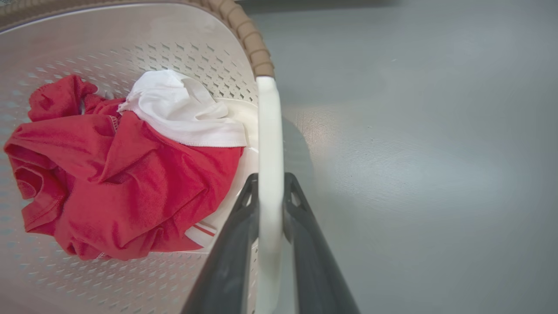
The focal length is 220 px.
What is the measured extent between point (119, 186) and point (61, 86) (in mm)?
109

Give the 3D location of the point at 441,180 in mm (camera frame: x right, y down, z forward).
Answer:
(162, 6, 213)

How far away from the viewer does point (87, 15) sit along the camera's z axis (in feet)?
0.461

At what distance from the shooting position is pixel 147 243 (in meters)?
0.188

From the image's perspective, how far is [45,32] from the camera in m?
0.148

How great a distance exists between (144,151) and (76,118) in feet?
0.198

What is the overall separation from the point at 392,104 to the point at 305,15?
14.5cm

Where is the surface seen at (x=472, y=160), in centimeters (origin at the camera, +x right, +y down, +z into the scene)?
(19.0, -1.4, 20.7)

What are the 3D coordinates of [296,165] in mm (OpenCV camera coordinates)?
(19, -10, 243)

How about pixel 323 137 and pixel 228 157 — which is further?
pixel 323 137

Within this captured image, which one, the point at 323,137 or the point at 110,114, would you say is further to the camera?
the point at 323,137

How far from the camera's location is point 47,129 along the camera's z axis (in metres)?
0.166

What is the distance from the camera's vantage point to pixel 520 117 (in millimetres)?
197

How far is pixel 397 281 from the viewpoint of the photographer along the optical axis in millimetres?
215

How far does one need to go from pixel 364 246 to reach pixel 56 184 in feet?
0.975

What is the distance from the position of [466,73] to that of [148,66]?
305 mm

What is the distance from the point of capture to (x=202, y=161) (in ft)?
0.608

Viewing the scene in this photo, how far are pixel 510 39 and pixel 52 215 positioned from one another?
47.2 centimetres

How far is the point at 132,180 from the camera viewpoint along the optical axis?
0.175 metres

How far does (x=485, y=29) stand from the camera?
20.5cm
